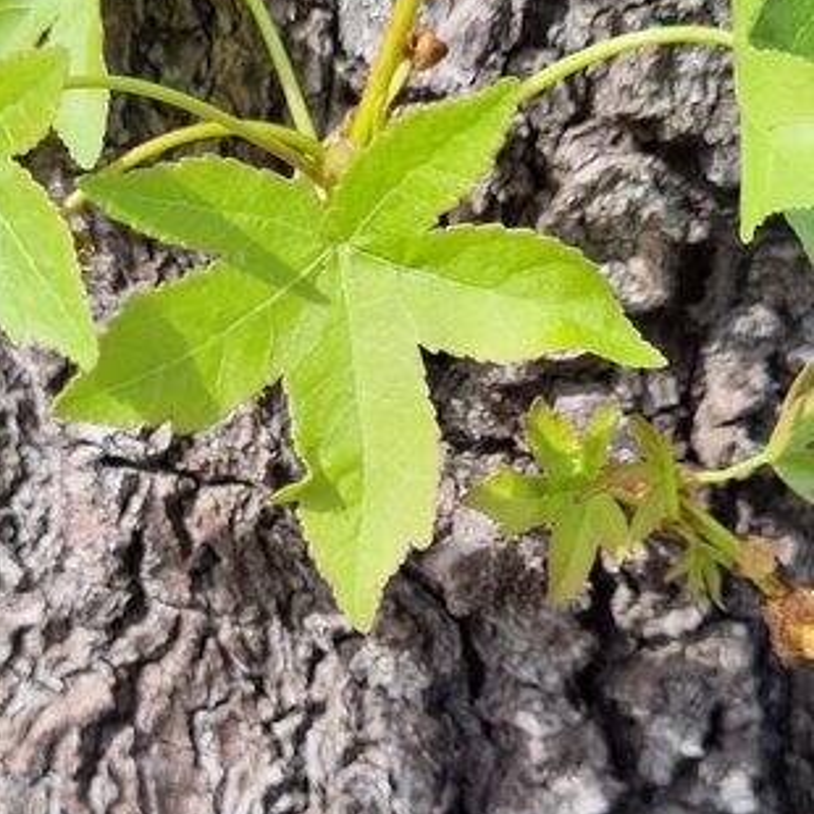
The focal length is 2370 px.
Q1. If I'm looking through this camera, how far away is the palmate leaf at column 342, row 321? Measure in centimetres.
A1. 27.1 cm.

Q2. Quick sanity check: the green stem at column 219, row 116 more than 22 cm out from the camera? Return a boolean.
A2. True

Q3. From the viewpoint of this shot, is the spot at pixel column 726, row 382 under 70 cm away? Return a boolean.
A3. True

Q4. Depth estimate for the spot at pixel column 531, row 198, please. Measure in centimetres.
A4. 31.5 cm.

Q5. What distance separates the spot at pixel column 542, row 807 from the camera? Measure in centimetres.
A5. 30.9 cm.

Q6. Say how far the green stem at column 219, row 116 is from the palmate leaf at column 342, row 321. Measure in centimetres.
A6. 3.1 cm.

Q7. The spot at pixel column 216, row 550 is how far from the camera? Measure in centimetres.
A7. 31.1 cm.

